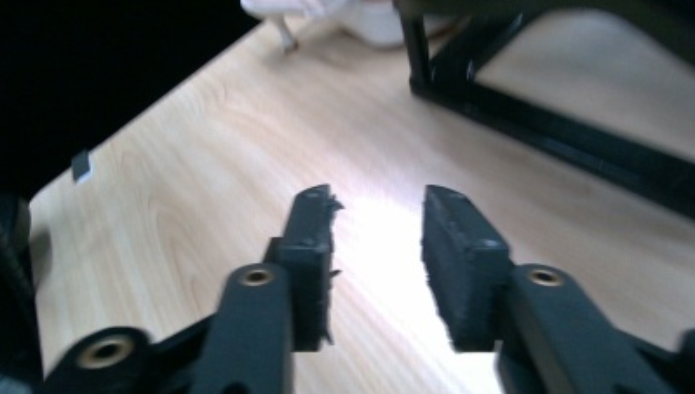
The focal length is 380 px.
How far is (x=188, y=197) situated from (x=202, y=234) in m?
0.049

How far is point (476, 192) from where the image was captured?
0.809 ft

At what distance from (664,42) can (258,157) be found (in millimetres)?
279

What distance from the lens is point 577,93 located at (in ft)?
0.868

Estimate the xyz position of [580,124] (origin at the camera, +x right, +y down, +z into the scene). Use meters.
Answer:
(0.147, -0.045, 0.236)

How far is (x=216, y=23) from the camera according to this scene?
0.611 m

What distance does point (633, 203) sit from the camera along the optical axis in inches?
8.28

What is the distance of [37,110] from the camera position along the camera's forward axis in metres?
0.480

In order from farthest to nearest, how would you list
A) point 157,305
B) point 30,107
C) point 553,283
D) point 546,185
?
point 30,107 → point 157,305 → point 546,185 → point 553,283

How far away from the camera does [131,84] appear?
0.553 meters

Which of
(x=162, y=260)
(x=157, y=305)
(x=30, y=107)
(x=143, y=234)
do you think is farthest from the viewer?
(x=30, y=107)

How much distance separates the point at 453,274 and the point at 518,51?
0.946 feet

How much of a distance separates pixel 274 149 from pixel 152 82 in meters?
0.358

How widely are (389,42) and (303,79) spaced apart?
0.091 m

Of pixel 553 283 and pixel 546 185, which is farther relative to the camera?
pixel 546 185

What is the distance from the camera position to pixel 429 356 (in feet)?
0.657

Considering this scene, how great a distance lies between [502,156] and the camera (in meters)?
0.256

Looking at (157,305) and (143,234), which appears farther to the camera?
(143,234)

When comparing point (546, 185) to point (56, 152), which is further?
point (56, 152)

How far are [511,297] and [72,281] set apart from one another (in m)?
0.375

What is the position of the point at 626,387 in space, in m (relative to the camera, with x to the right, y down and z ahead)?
(0.035, 0.024, 0.048)

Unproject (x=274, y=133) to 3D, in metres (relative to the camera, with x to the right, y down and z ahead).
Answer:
(-0.067, -0.059, 0.349)

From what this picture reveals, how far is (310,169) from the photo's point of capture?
1.006 feet
